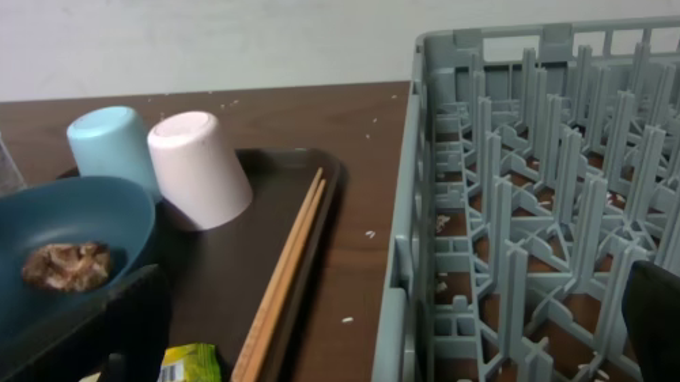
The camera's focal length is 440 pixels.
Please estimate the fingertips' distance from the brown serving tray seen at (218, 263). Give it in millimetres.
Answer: The gap between the jaw tips and the brown serving tray seen at (218, 263) is about 290 mm.
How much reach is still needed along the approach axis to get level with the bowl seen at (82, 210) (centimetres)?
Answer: The approach depth from the fingertips to the bowl seen at (82, 210) is about 23.8 cm.
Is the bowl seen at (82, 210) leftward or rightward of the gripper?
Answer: The bowl seen at (82, 210) lies to the gripper's left.
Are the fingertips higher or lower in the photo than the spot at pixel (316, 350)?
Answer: The fingertips are higher in the photo.
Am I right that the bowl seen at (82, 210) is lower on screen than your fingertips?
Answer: No.
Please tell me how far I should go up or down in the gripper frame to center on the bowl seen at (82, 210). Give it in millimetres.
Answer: The gripper's vertical error to the bowl seen at (82, 210), expressed in its own frame, is 135 mm down.
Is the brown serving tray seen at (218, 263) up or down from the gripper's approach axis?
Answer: To aim directly at the brown serving tray seen at (218, 263), the end effector must shift, in its own frame, down.
